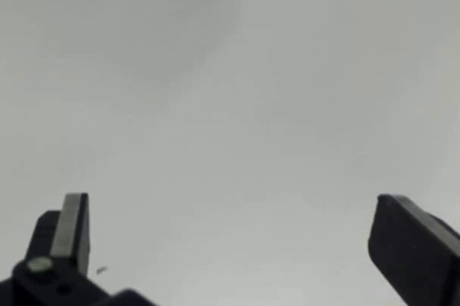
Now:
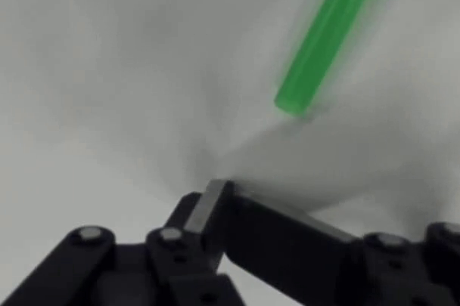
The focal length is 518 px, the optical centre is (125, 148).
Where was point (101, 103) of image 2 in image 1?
out of view
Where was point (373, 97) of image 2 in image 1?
[19, 64]
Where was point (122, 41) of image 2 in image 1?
out of view
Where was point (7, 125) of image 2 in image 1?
out of view
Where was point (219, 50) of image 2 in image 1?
out of view
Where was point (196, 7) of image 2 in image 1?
out of view
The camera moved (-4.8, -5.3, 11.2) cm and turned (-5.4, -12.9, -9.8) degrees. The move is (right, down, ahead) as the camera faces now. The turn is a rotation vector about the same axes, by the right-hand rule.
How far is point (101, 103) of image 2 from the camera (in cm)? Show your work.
Same point in image 1: out of view, so can't triangulate
Depth ≈ 16.8 cm
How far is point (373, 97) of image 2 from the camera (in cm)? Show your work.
Same point in image 1: (19, 64)
Lens distortion: small
Corrected for the turn = (19, 64) rotated by (5.4, 12.9, 9.8) degrees = (156, 8)
Disparity in x = 156 - 373 = -217 px
Pixels from centre = 156 - 125 = 31 px
Depth = (focal length · move right - pixels from centre · move ahead) / disparity = (518 · (-4.8) - 31 · 11.2) / (-217) = (-2486.4 - 347.2) / (-217) = -2833.6 / (-217) = 13.1 cm
